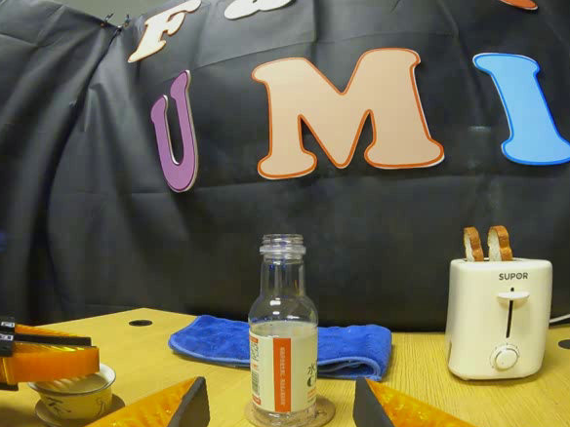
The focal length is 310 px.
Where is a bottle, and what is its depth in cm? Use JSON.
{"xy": [285, 312], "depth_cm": 25.6}
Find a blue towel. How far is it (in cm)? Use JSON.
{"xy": [354, 346], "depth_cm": 39.9}
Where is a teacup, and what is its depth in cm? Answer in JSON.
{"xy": [77, 398], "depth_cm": 18.4}
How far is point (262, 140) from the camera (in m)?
0.637
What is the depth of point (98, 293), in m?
0.826
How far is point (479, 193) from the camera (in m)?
0.472
